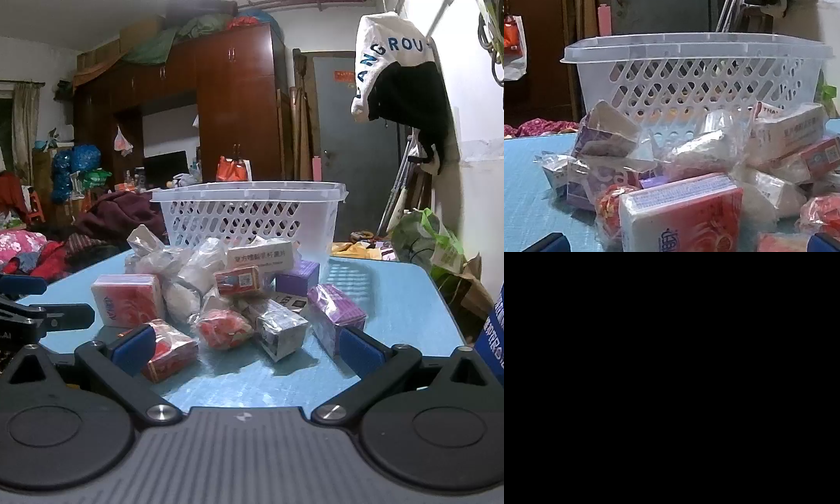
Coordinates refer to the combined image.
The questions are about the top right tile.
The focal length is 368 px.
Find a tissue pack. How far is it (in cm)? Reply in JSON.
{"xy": [681, 227], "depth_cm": 21.4}
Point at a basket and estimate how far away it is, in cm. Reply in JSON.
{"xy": [698, 80], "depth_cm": 35.9}
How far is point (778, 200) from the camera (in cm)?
26.4
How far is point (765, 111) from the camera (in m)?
0.351
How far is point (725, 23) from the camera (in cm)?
198.2
